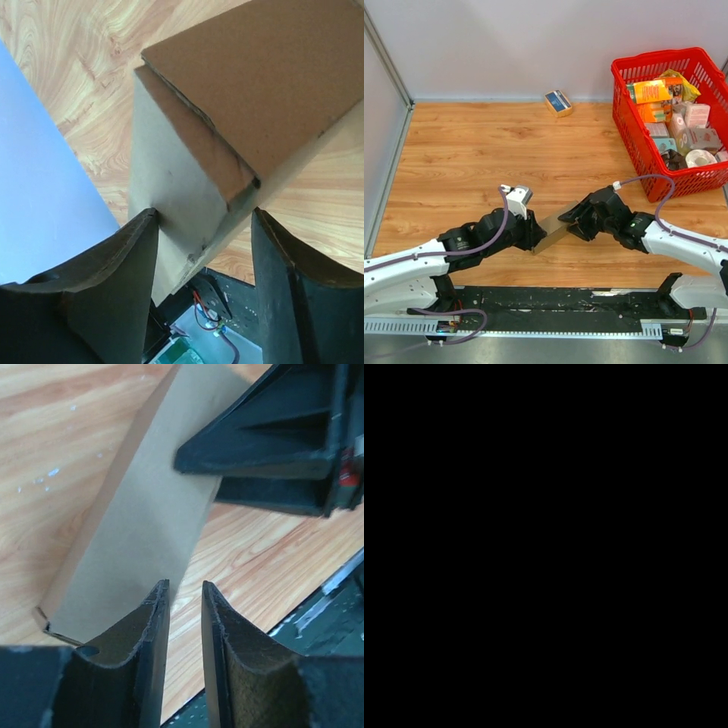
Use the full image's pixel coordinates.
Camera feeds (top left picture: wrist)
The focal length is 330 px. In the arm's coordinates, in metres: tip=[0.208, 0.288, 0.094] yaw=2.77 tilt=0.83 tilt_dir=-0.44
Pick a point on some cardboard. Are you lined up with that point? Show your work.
Cardboard: at (265, 84)
Where the gripper would land if it went straight down: (300, 138)
Offset right in the picture: about 0.015 m (as if seen from straight overhead; perspective puts the point's pixel left of the landing spot)
Offset up in the picture: about 0.067 m
Picture right, in the arm's axes = (cos(yaw), sin(yaw)) = (cos(2.77), sin(2.77)) = (-0.932, 0.363)
Picture up, in the arm's axes = (-sin(yaw), cos(yaw)) = (-0.363, -0.932)
Move = offset right * picture right + offset up * picture up = 0.015 * (-0.932, 0.363) + 0.067 * (-0.363, -0.932) = (-0.038, -0.057) m
New position = tip + move = (0.208, 0.288) + (-0.038, -0.057) = (0.170, 0.231) m
Length of the move = sqrt((-0.038)^2 + (-0.057)^2) = 0.069 m
Lined up (within 0.02 m)? 0.069 >= 0.02, so no
